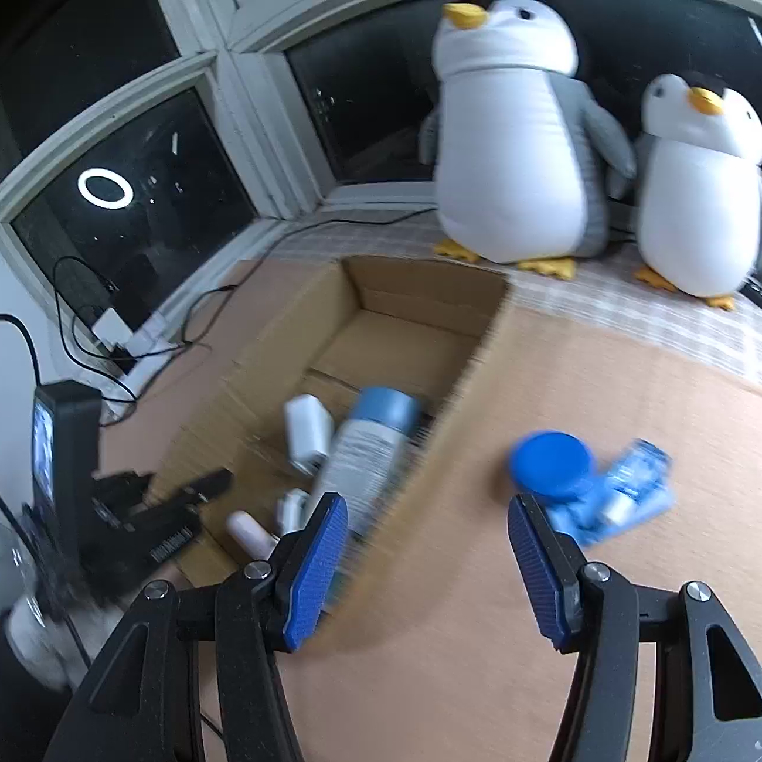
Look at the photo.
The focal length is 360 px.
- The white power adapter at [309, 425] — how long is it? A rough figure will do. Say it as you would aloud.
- Five centimetres.
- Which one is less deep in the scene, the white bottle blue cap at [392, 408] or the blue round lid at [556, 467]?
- The blue round lid.
